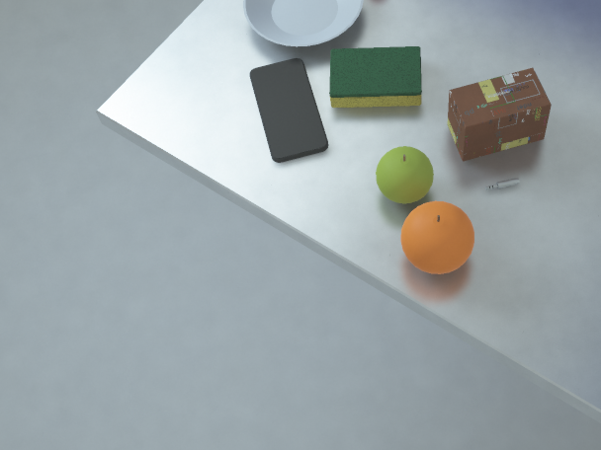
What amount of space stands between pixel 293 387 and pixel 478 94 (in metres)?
0.939

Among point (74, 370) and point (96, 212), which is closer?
point (74, 370)

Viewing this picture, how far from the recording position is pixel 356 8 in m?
1.166

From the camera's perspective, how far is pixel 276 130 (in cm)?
110.2

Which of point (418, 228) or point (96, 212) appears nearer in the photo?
point (418, 228)

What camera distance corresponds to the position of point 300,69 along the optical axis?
1143 millimetres

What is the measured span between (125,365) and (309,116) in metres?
0.942

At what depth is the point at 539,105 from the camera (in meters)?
1.009

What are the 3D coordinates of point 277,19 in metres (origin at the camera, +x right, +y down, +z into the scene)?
(-0.029, -0.261, 1.191)

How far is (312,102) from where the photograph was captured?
1.117m

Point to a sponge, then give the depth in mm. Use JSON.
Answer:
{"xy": [376, 77], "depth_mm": 1101}

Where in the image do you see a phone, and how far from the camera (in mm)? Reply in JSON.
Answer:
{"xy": [288, 111], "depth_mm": 1114}

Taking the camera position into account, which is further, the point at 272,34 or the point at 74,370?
the point at 74,370

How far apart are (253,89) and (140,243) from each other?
0.940 metres

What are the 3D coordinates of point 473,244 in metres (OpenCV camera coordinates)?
(0.180, 0.020, 0.972)

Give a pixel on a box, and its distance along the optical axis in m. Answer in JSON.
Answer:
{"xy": [498, 113], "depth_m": 1.009}

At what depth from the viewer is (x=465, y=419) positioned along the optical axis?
1.750m

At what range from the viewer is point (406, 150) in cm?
101.3

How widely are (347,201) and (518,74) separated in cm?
23.6

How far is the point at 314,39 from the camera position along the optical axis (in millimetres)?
1153
